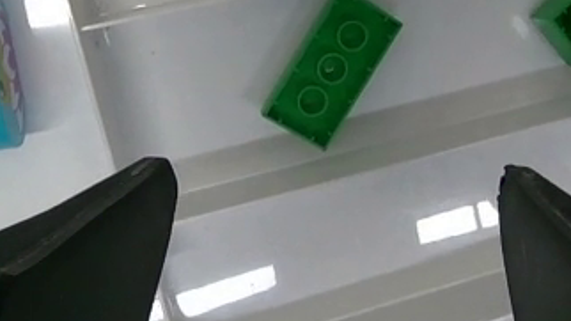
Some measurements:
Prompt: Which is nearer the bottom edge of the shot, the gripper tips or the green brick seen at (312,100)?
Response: The gripper tips.

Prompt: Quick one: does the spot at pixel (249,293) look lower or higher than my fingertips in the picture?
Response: Lower.

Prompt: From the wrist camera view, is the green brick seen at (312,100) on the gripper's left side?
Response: Yes.

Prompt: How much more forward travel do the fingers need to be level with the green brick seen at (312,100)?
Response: 105 mm.

